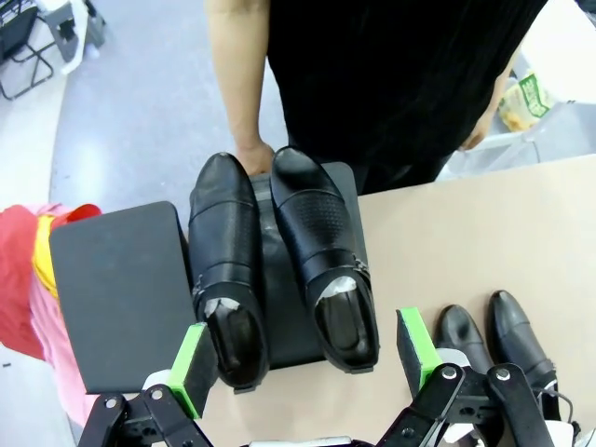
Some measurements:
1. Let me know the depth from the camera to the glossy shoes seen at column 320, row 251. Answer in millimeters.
344
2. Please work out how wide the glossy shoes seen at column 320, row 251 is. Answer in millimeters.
69
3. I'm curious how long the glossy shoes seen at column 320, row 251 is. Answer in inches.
10.4
